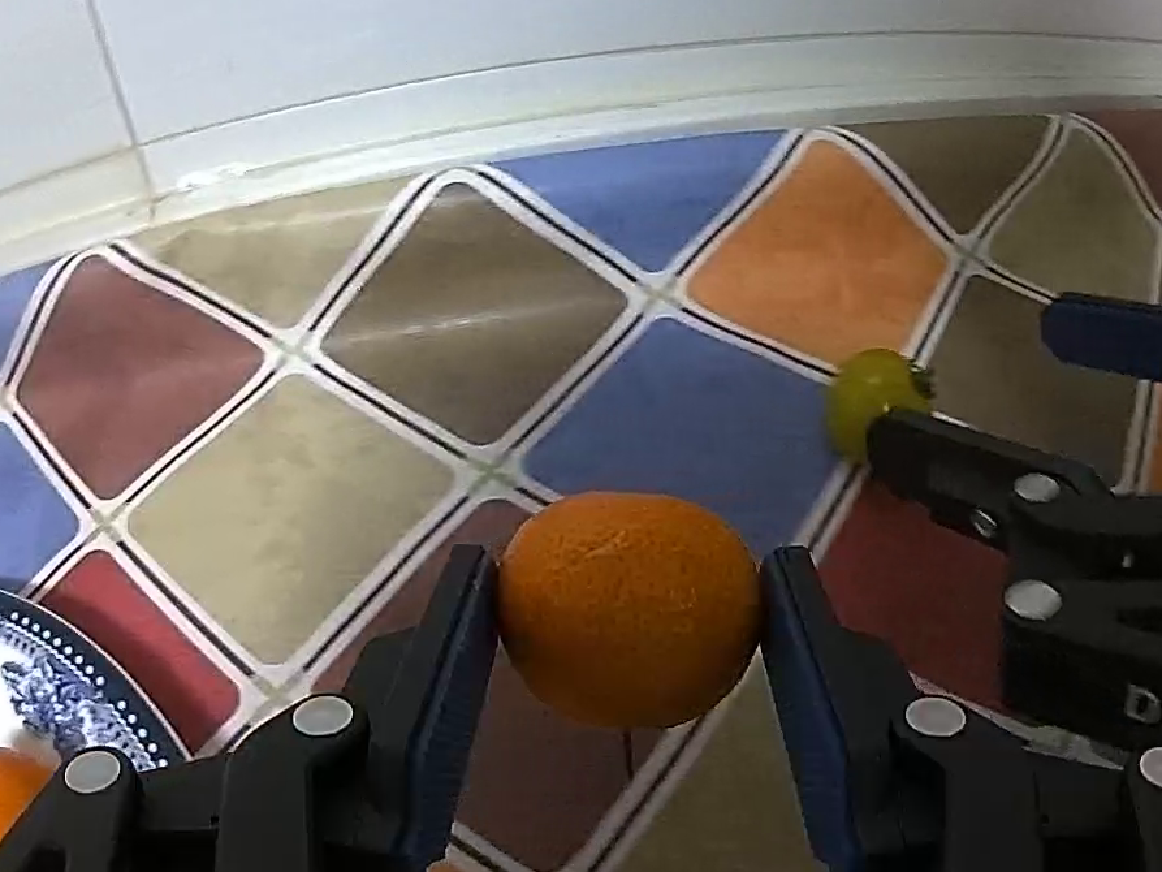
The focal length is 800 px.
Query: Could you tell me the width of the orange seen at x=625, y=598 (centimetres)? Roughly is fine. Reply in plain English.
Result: About 4 cm.
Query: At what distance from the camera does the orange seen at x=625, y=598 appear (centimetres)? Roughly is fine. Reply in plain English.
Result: 10 cm from the camera.
